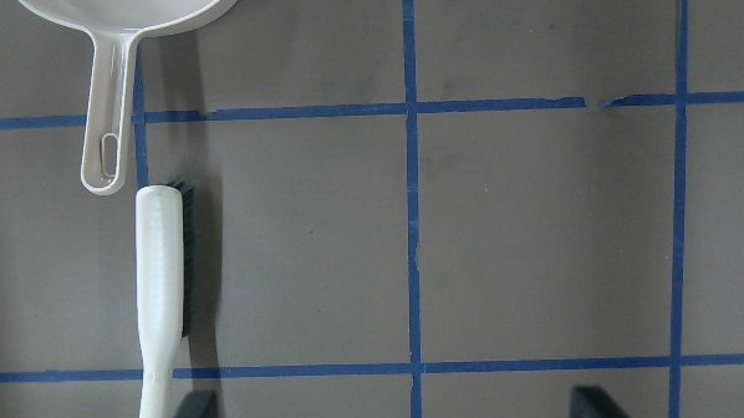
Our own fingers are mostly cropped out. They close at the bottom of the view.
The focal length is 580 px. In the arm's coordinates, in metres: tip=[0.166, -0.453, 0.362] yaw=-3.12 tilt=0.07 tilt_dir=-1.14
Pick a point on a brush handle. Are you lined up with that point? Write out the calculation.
Brush handle: pixel (159, 204)
Going straight down, the gripper lands at: (375, 245)
Error right in the picture ≈ -0.176 m
Error up in the picture ≈ 0.044 m
Picture right, in the arm's axes = (cos(yaw), sin(yaw)) = (cos(-3.12), sin(-3.12)) = (-1.000, -0.022)
Picture up, in the arm's axes = (-sin(yaw), cos(yaw)) = (0.022, -1.000)
Move = error right × picture right + error up × picture up = -0.176 × (-1.000, -0.022) + 0.044 × (0.022, -1.000) = (0.177, -0.040) m
Target = tip + move = (0.166, -0.453) + (0.177, -0.040) = (0.343, -0.493) m
Length of the move = √(0.177² + (-0.040)²) = 0.181 m
Lined up (within 0.02 m)? 0.181 ≥ 0.02, so no
